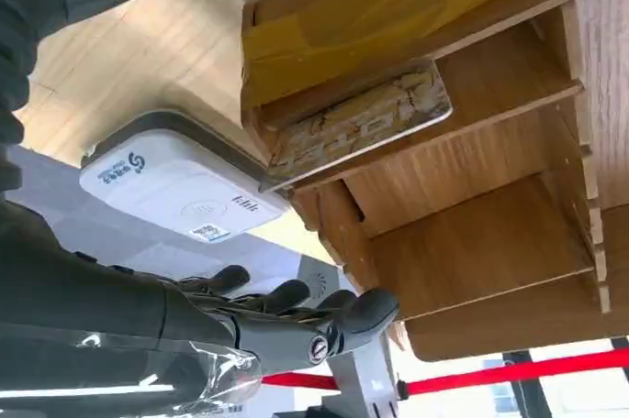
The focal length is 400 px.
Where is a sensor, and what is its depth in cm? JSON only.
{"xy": [179, 184], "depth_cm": 24.4}
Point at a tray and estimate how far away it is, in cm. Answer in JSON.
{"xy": [488, 254], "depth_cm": 19.4}
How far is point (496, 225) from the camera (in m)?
0.197
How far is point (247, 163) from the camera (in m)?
0.261
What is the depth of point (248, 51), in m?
0.153
